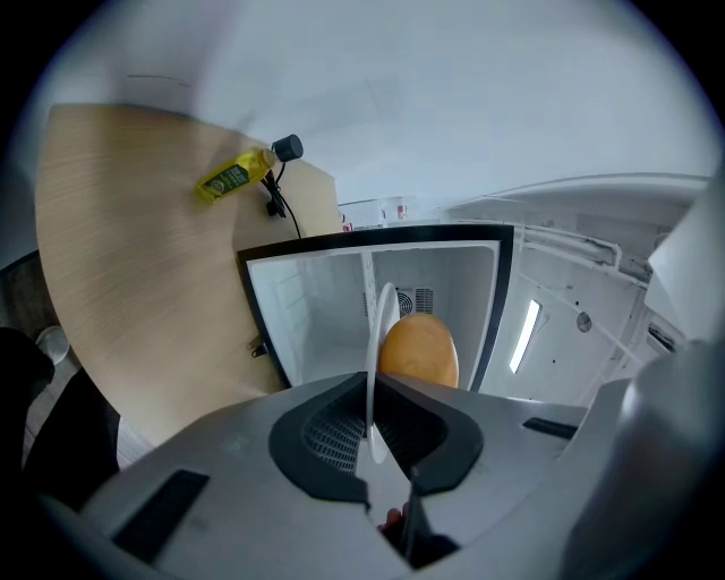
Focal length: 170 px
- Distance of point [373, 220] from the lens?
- 164.0 centimetres
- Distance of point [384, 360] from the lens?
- 11.5 centimetres
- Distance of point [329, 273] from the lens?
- 46.3 centimetres
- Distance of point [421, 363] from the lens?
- 11.1 centimetres
